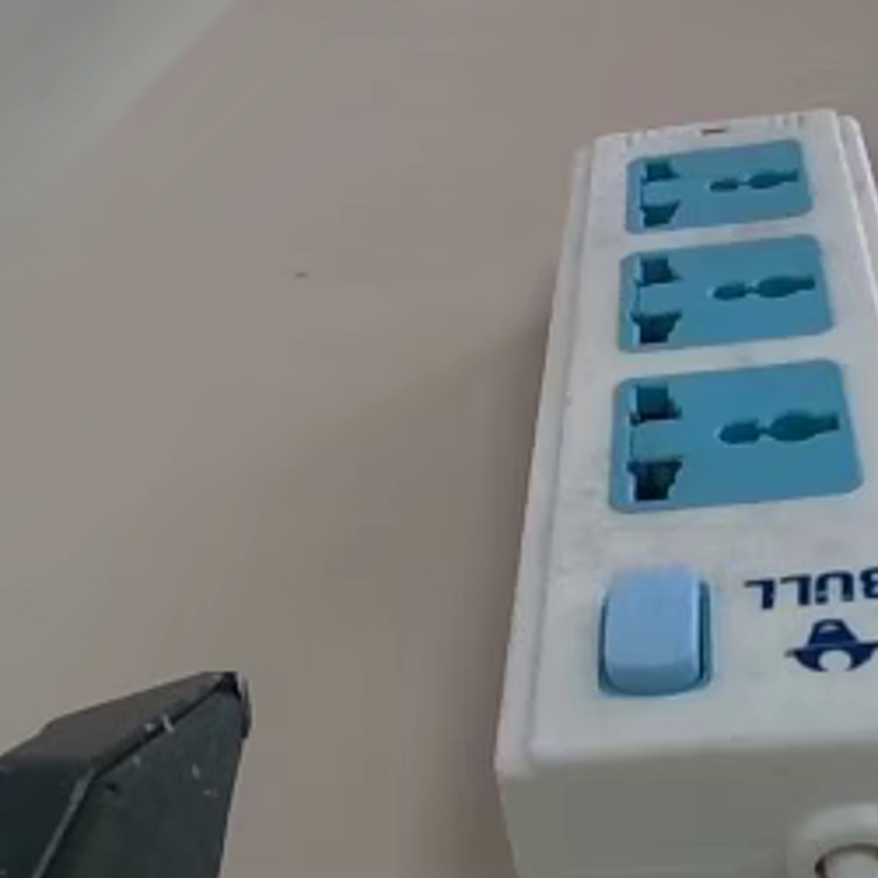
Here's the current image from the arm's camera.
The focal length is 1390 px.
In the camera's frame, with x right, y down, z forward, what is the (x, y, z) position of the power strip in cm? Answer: (1.9, 0.7, 14.0)
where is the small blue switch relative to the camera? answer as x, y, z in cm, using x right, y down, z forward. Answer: (1.0, -0.2, 14.6)
